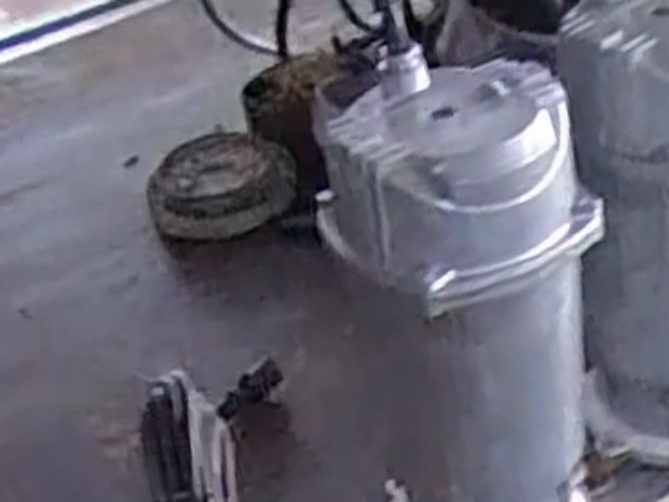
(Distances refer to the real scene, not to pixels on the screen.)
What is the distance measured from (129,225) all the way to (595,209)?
2.196 ft

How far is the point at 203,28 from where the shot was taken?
4.858 ft

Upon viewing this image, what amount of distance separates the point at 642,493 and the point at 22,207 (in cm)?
71.6

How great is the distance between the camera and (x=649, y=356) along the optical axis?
2.524 feet

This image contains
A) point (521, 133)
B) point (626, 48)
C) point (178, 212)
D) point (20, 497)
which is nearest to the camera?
point (521, 133)

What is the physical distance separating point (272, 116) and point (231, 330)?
24.7 cm

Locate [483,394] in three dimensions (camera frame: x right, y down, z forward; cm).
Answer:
(8.0, 7.7, 67.0)

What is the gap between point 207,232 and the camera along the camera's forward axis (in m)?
1.174

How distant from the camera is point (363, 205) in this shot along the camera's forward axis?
0.620 m

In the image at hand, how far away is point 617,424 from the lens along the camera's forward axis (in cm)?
82.2

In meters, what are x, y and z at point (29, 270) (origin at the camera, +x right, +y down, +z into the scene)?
(-0.282, 0.018, 1.171)

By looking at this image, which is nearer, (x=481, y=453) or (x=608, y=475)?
(x=481, y=453)

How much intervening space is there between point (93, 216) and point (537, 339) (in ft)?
2.274

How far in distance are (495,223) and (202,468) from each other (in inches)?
11.44

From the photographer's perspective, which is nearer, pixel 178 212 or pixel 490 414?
pixel 490 414

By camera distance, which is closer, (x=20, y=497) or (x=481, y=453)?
(x=481, y=453)

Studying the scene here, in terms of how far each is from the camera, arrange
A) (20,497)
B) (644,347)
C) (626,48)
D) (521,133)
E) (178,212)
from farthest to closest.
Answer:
(178,212)
(20,497)
(644,347)
(626,48)
(521,133)

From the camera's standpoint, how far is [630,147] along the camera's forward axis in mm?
685

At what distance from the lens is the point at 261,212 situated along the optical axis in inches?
44.98

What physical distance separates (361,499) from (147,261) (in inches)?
15.15

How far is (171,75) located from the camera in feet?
4.856

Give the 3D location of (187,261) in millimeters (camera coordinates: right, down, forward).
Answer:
(-139, 10, 1190)

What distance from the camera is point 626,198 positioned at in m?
0.700
